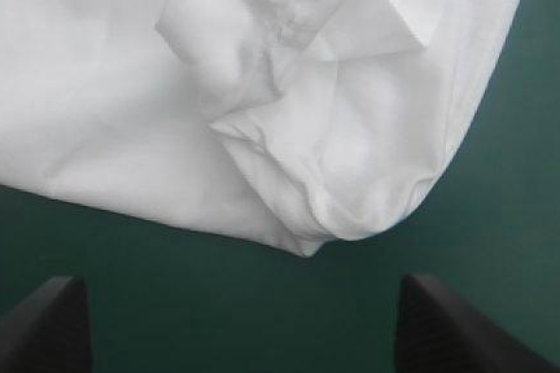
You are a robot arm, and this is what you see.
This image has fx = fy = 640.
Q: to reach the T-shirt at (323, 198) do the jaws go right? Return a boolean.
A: True
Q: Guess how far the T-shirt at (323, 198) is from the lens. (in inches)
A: ~8.6 in
